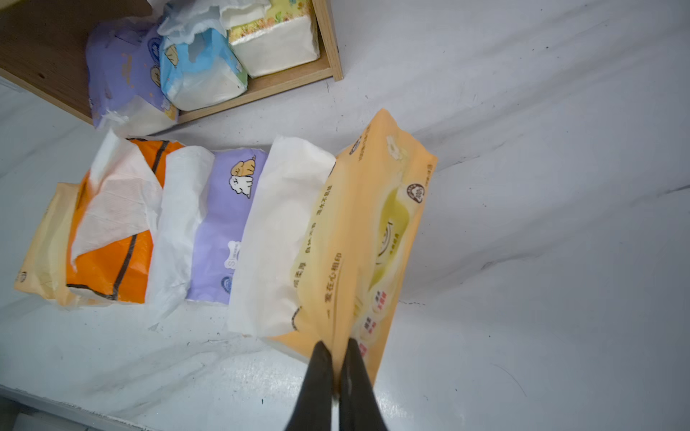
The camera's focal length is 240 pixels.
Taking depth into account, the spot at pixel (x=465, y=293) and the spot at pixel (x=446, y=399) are 0.080 m apart.
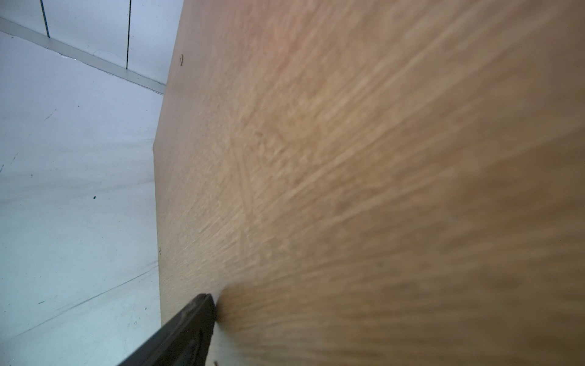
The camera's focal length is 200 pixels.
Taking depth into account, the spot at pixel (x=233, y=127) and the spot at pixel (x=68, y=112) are 0.385 m apart.
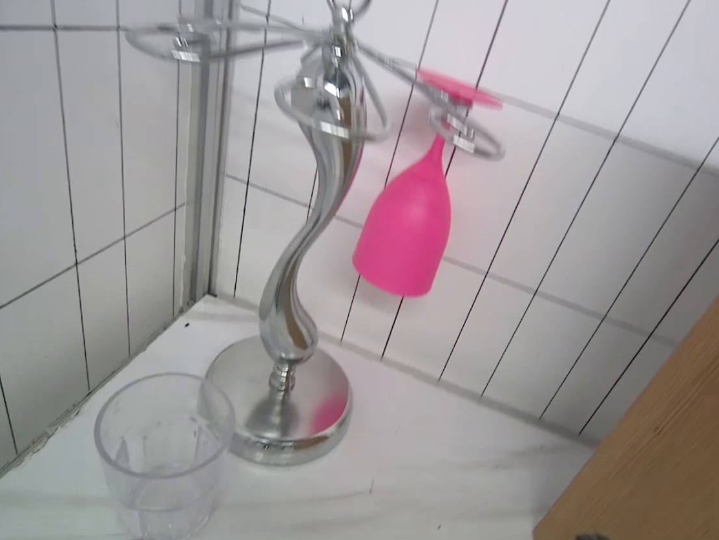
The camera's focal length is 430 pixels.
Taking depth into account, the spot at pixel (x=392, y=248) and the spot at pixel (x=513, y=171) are 0.154 m apart.
